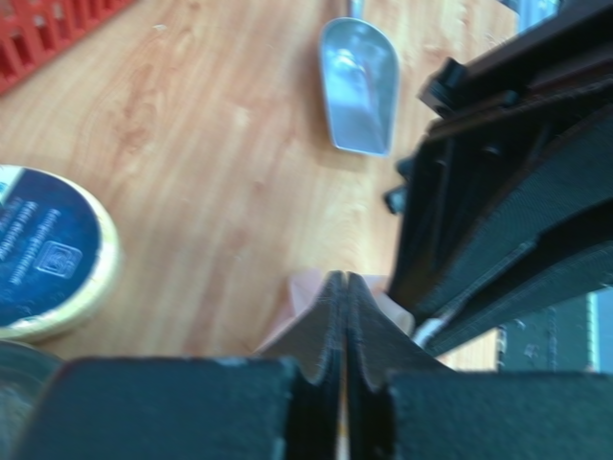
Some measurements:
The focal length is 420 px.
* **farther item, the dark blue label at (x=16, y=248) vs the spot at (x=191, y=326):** The spot at (x=191, y=326)
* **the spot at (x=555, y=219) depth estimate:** 10.3 cm
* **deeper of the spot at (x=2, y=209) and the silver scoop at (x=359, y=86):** The silver scoop at (x=359, y=86)
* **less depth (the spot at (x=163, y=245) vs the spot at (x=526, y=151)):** The spot at (x=526, y=151)
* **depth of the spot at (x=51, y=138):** 31.4 cm
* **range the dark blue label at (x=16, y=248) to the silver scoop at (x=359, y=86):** 31.2 cm
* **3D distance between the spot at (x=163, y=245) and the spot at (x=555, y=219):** 27.2 cm
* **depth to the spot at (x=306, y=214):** 35.9 cm
